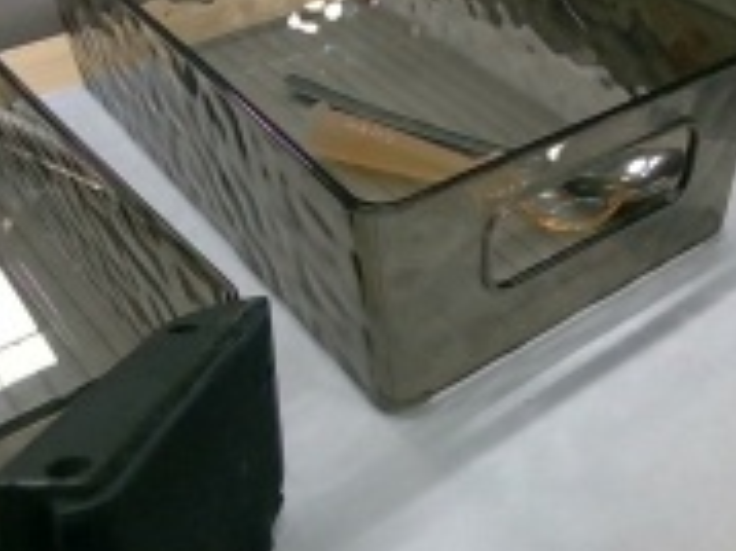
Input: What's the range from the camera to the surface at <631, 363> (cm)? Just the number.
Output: 26.9
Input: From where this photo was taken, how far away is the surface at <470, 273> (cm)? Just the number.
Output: 24.3
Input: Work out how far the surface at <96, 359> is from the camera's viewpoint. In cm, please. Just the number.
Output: 29.1
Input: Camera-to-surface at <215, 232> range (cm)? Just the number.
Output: 33.7
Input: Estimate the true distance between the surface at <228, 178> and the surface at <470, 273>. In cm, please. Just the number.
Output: 9.4
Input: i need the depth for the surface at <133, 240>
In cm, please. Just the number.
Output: 23.8
